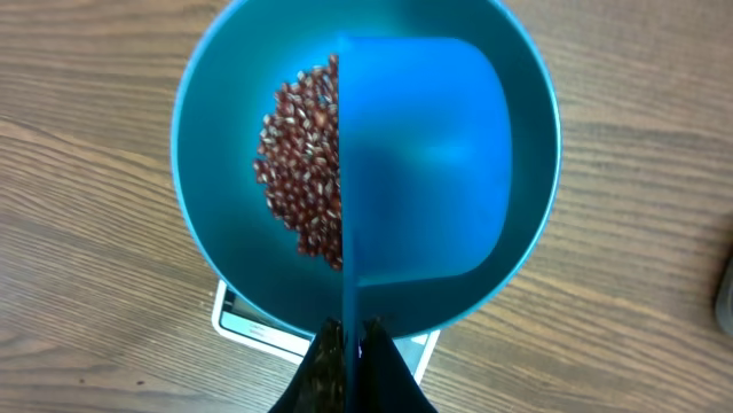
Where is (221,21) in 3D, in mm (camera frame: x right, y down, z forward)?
(-60, -78, 156)

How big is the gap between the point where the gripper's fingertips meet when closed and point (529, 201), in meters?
0.106

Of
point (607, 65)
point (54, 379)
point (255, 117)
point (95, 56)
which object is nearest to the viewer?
point (255, 117)

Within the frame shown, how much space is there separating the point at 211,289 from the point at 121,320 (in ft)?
0.255

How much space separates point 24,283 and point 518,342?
1.238ft

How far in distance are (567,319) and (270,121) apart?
23.6cm

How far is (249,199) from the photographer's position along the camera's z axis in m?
0.207

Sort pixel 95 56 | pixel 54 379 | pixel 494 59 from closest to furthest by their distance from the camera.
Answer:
pixel 494 59, pixel 95 56, pixel 54 379

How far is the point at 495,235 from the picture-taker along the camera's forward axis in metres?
0.175

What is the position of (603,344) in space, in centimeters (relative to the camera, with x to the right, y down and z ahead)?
(16.6, 9.7, 25.5)

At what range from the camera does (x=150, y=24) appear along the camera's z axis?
0.870 feet

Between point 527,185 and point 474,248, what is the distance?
0.124ft

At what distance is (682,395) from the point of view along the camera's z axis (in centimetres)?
25.3

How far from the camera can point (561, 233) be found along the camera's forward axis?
0.826 feet

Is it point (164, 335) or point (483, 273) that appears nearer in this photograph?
point (483, 273)

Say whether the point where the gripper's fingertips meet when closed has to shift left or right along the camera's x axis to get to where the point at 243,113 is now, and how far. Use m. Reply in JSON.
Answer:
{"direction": "left", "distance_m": 0.065}

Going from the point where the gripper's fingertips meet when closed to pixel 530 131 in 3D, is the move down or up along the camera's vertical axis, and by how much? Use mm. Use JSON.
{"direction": "up", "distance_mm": 67}

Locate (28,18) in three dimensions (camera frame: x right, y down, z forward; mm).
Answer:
(-248, -137, 273)

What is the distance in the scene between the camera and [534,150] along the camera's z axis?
6.36 inches

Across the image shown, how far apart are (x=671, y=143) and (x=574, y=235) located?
85 millimetres

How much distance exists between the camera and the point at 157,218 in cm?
27.5

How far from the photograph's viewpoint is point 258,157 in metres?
0.213

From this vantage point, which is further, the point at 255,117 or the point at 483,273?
the point at 255,117

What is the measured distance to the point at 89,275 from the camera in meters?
0.283

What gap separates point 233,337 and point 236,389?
5.0 centimetres

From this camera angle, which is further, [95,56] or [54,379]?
[54,379]

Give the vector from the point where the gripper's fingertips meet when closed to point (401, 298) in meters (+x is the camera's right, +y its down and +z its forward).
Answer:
(0.019, 0.011, 0.086)
